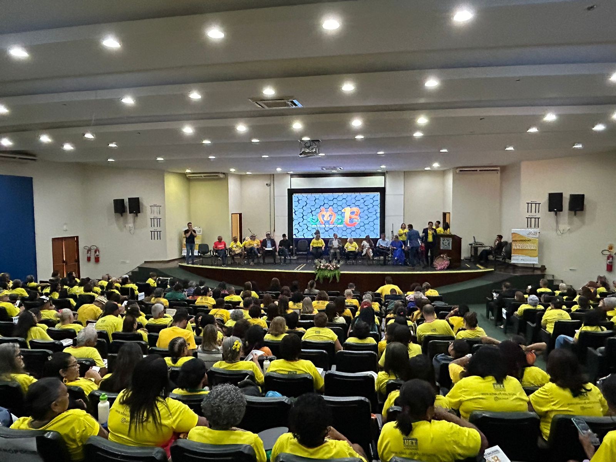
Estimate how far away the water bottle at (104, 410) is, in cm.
265.0
